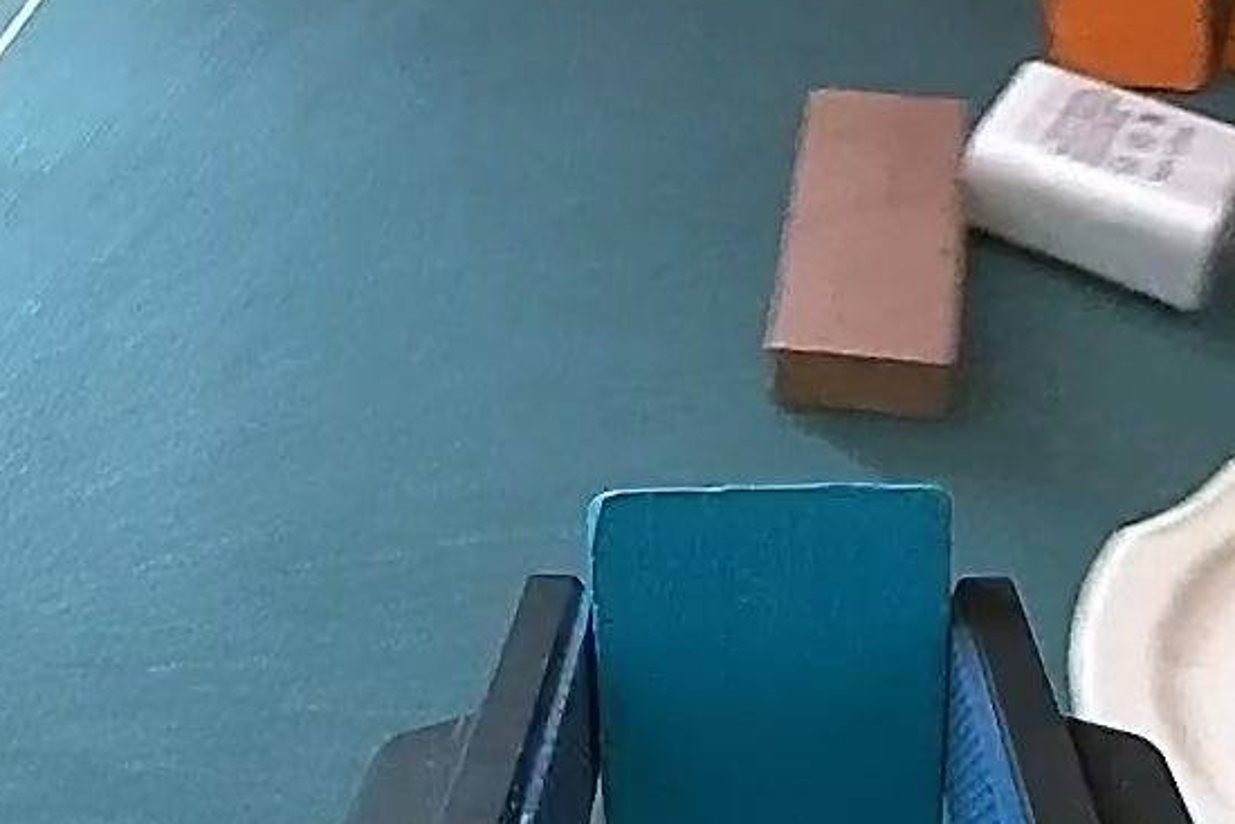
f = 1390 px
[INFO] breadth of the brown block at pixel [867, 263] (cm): 2.7
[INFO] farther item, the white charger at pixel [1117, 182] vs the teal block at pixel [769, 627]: white charger
